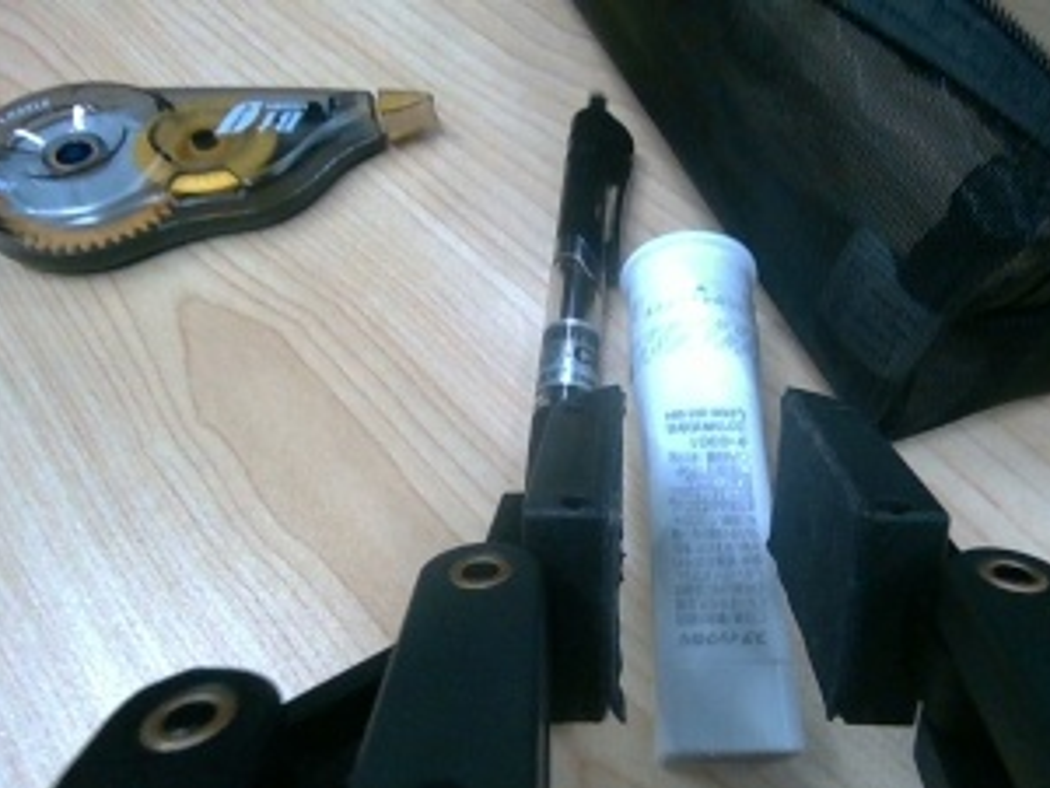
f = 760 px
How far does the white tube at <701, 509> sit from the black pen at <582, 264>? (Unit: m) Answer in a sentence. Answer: The white tube at <701, 509> lies at a distance from the black pen at <582, 264> of about 0.075 meters.
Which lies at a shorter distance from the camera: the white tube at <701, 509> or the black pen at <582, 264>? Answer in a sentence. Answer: Of the white tube at <701, 509> and the black pen at <582, 264>, nearest the camera position is the white tube.
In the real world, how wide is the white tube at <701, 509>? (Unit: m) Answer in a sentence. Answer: The true width of the white tube at <701, 509> is 0.016 meters.
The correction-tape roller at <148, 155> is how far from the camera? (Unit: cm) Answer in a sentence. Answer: From the lens, the correction-tape roller at <148, 155> is about 16.8 centimeters away.
